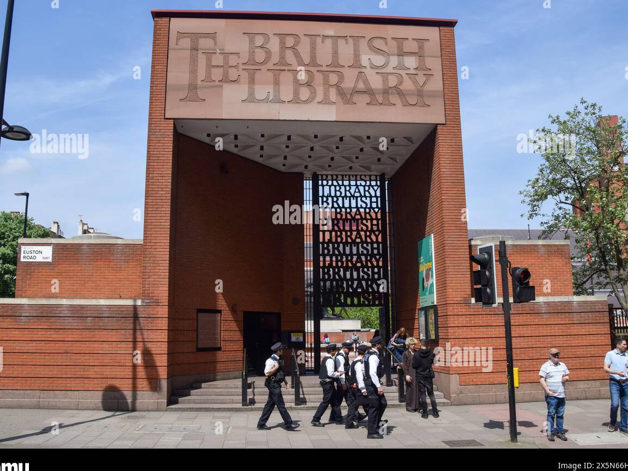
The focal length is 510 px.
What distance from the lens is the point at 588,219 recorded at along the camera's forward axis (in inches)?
821

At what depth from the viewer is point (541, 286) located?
15820mm

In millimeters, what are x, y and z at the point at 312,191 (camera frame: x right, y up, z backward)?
(-45, 1666, -19477)

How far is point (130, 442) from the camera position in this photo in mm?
9411

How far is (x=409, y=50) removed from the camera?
49.9 feet

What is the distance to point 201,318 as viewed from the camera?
1565cm

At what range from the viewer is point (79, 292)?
1455 centimetres

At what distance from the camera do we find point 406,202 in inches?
710

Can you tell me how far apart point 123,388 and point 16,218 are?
104 feet

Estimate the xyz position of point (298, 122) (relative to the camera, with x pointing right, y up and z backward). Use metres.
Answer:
(-0.44, 3.21, -14.62)

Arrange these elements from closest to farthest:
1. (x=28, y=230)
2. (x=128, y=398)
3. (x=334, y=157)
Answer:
1. (x=128, y=398)
2. (x=334, y=157)
3. (x=28, y=230)

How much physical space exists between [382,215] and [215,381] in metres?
8.60

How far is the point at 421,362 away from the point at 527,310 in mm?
4097

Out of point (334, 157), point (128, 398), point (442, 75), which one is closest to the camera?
point (128, 398)

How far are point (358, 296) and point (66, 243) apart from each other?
32.1ft

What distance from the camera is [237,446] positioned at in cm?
919

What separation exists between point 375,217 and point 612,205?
9432 mm

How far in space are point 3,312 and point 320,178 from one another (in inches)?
446

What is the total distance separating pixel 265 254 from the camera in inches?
728

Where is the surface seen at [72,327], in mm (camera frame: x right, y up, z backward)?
(-6199, -2368, -13033)
